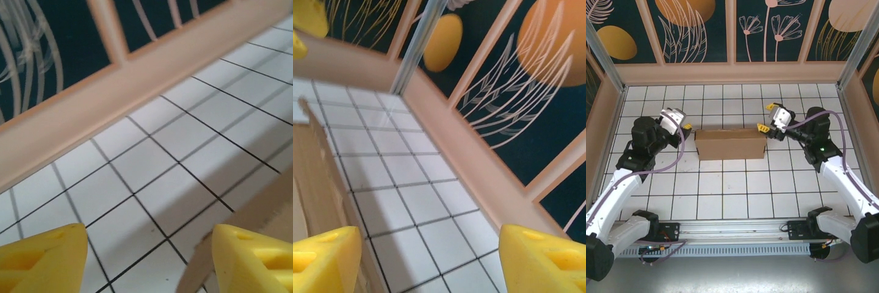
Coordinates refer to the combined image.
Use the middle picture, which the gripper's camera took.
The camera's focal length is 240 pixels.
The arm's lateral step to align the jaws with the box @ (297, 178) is 5 inches left.
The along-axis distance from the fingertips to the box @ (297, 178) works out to 5 inches.
